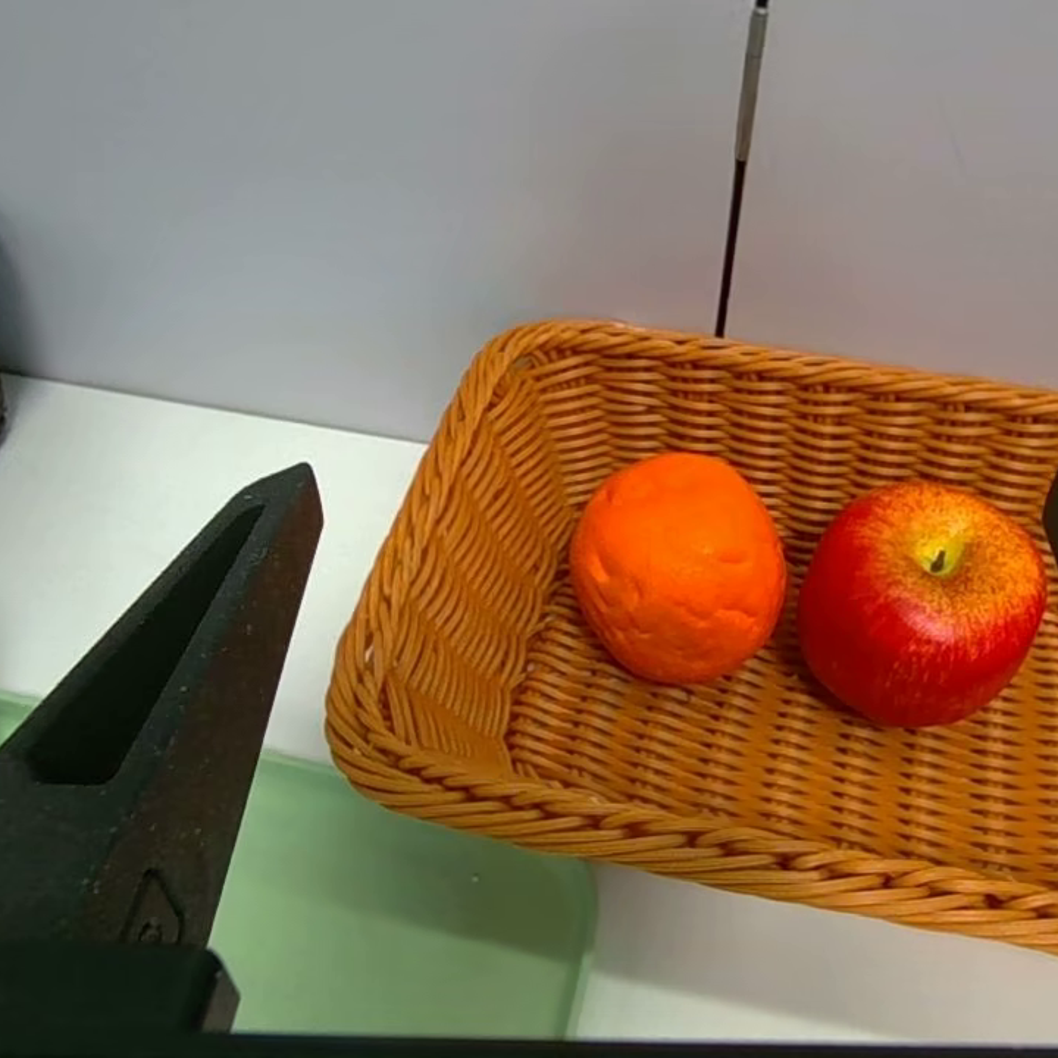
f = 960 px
Give me the width of the red apple, please.
[a] 2.0 in
[b] 2.8 in
b
What depth would a depth sensor at the camera report for the tan basket near (964, 828)?
[a] 12.5 in
[b] 5.8 in
a
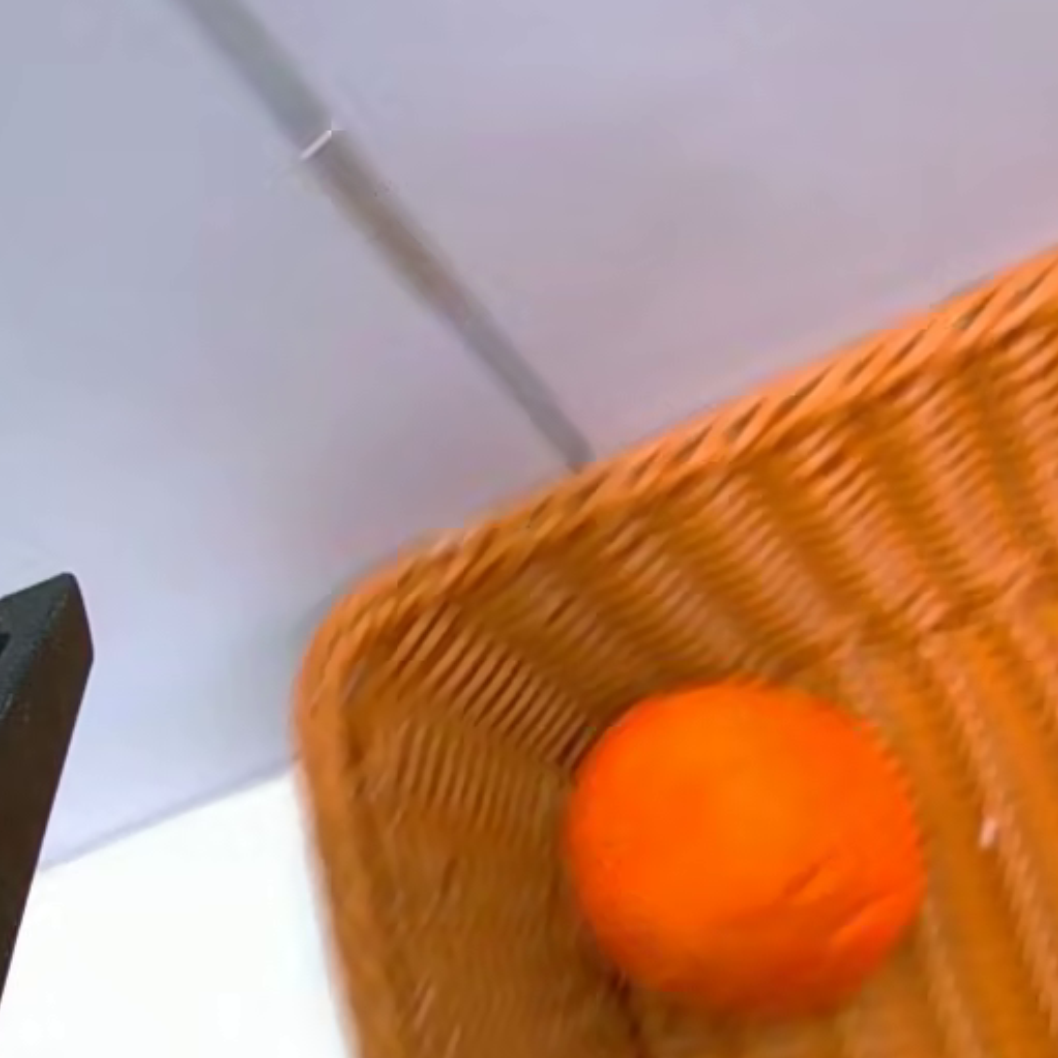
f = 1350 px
Give me the width of the orange, please.
[a] 2.9 in
[b] 2.0 in
a
What depth would a depth sensor at the camera report for the orange?
[a] 10.4 in
[b] 16.0 in
[c] 24.8 in
[d] 6.7 in
a
